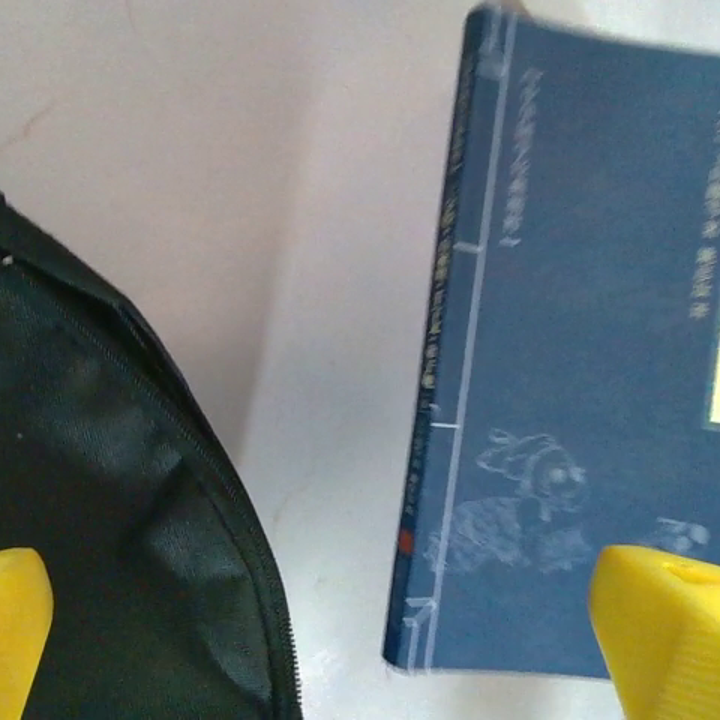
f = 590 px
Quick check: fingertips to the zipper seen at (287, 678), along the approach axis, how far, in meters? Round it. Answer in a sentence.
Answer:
The zipper seen at (287, 678) lies ahead of the gripper tips, along the gripper axis, by 0.06 m.
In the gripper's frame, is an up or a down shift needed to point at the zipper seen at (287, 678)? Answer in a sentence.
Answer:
In the tool frame, pointing straight at the zipper seen at (287, 678) requires the gripper to move down.
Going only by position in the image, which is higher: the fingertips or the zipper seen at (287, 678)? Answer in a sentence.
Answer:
In the image, the fingertips appear higher than the zipper seen at (287, 678).
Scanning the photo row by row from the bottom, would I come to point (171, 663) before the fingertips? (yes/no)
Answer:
Yes.
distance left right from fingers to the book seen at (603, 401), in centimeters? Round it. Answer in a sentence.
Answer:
Laterally, the book seen at (603, 401) lies away from the gripper tips by 8 cm to the right.
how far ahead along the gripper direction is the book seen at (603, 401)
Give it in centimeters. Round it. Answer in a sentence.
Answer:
The book seen at (603, 401) lies ahead of the gripper tips, along the gripper axis, by 8 cm.
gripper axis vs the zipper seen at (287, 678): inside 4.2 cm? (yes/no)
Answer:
No.
